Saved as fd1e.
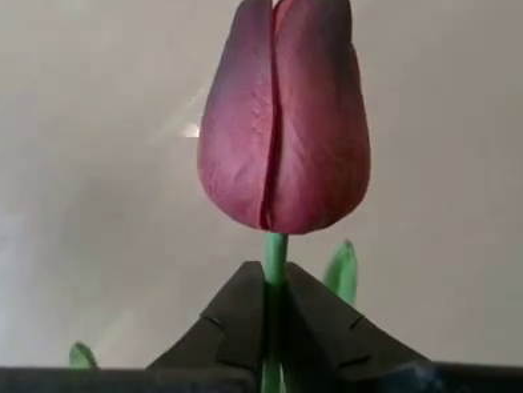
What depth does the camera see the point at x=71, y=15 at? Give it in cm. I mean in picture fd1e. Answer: 17.2
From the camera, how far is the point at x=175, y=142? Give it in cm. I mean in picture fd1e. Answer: 18.8
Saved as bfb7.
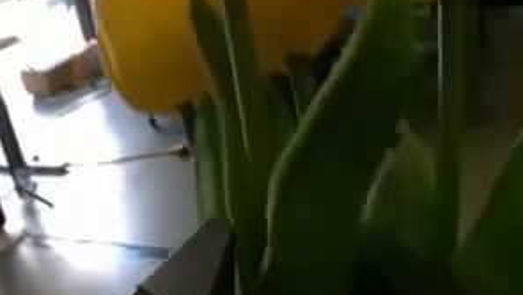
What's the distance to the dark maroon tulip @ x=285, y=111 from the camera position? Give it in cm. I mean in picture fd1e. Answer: 7.7
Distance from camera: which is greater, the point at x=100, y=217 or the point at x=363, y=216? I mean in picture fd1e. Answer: point at x=363, y=216
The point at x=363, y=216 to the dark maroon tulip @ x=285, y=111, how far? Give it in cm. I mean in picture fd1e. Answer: 15.6
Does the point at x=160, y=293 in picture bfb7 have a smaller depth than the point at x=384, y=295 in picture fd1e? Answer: yes
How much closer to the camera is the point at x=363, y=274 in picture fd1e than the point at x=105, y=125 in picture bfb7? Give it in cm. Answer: 376.9
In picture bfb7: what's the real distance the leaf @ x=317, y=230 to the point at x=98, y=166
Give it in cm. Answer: 338.9
